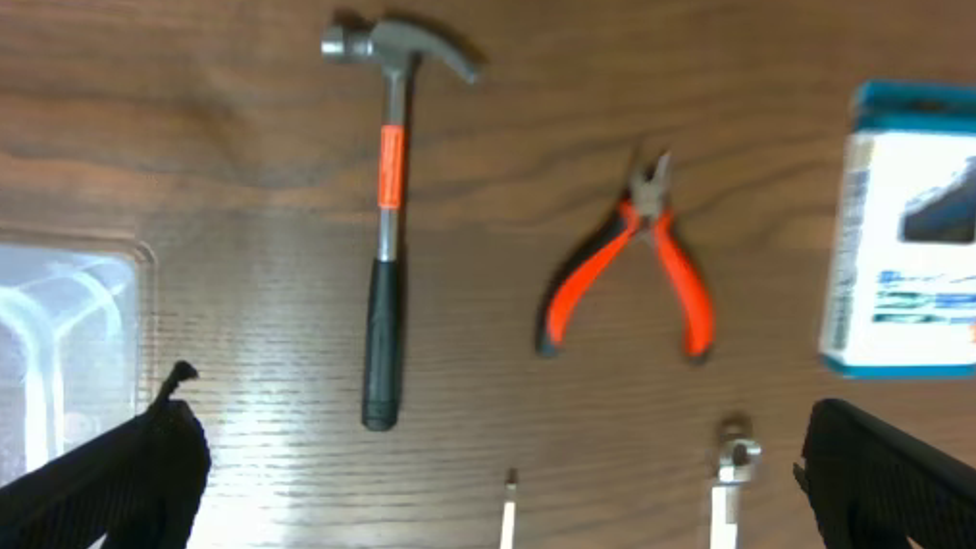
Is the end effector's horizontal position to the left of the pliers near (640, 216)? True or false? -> True.
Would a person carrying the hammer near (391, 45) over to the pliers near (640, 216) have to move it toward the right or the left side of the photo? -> right
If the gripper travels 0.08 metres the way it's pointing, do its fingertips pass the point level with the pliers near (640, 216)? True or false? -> False.
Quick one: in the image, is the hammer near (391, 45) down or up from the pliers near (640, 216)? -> up
